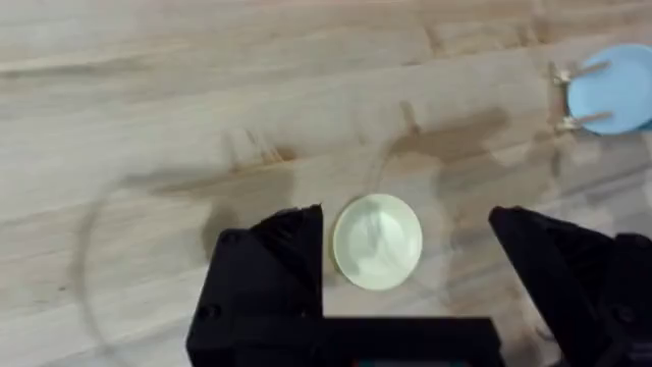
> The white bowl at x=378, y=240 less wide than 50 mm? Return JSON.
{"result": false}
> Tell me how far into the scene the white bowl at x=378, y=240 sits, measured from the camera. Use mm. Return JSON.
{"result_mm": 445}
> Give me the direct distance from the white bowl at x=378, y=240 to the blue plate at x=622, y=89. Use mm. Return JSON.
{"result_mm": 417}
